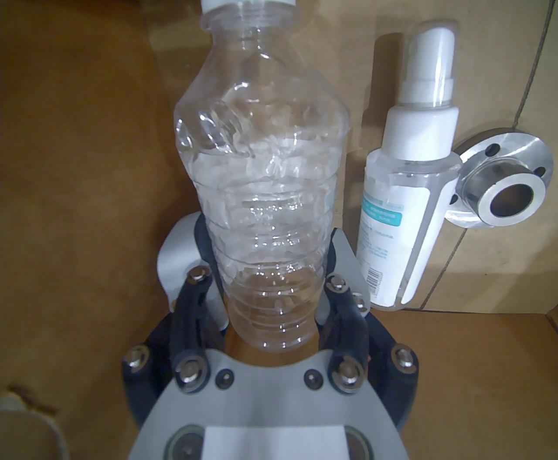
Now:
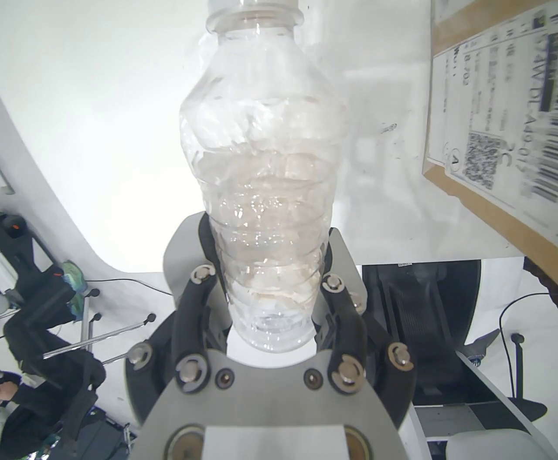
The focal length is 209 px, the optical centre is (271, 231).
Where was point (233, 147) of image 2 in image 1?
moved
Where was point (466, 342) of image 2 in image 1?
hidden
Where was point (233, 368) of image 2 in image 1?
on the gripper
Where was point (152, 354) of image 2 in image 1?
on the gripper
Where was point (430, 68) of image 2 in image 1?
hidden
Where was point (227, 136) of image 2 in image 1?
moved
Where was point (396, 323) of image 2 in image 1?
hidden
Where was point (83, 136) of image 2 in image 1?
out of view
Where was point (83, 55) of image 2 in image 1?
out of view
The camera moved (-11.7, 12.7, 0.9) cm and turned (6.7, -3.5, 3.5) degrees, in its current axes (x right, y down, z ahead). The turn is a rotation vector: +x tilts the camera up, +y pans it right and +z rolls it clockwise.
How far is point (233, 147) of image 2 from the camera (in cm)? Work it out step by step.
Match in image 1: it moved, so can't triangulate
Estimated depth ≈ 7.2 cm
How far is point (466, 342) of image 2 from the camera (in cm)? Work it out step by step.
Match in image 1: hidden, so can't triangulate
Estimated depth ≈ 63.2 cm
